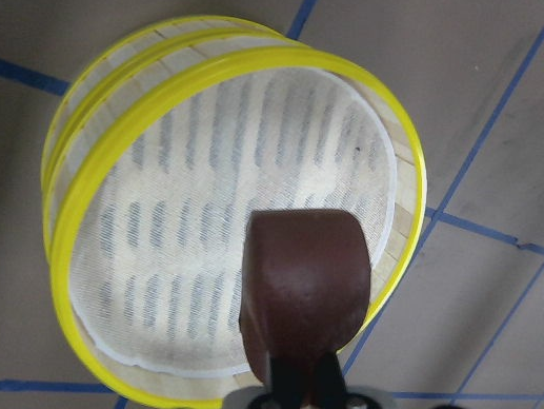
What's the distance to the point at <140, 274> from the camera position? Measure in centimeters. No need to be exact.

approx. 28 cm

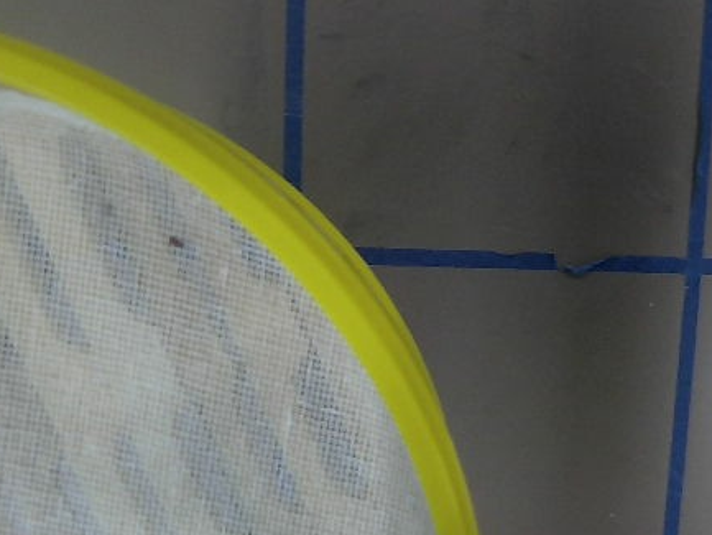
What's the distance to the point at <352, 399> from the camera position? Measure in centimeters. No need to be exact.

approx. 23 cm

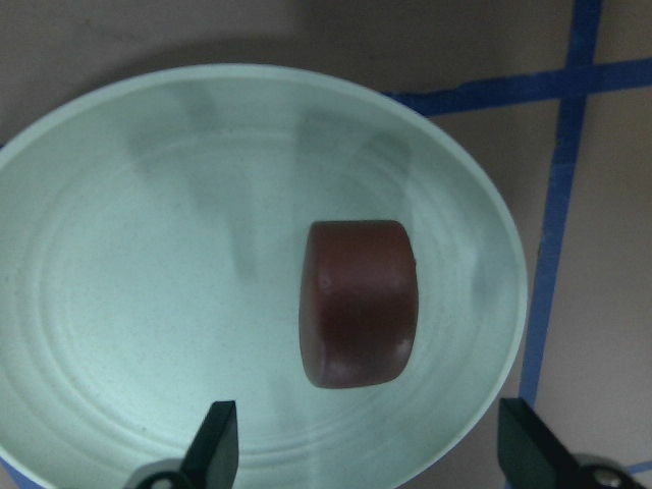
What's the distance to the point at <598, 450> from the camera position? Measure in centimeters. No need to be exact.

approx. 27 cm

